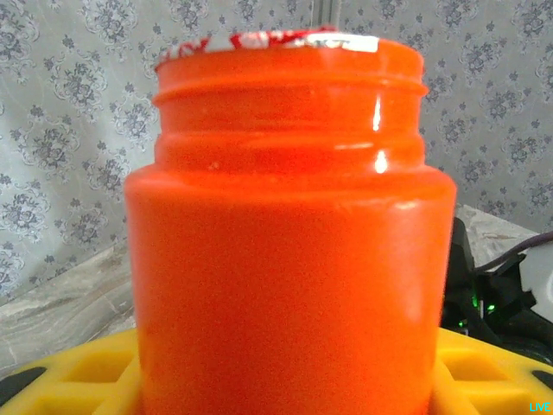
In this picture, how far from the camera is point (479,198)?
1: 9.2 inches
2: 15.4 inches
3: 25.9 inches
3: 25.9 inches
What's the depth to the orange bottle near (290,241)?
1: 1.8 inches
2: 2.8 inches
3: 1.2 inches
1: 1.8 inches
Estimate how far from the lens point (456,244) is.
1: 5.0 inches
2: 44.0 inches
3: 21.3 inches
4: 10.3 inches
4: 10.3 inches
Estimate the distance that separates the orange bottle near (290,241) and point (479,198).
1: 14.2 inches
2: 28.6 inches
2: 28.6 inches
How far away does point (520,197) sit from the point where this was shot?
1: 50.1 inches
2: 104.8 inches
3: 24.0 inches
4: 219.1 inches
3: 24.0 inches
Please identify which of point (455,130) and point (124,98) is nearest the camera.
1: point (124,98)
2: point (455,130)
1: point (124,98)
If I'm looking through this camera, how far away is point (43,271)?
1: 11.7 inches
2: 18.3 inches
2: 18.3 inches
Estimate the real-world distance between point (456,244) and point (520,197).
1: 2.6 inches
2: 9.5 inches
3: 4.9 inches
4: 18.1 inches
4: 18.1 inches
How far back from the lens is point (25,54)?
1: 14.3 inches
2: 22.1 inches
1: 14.3 inches
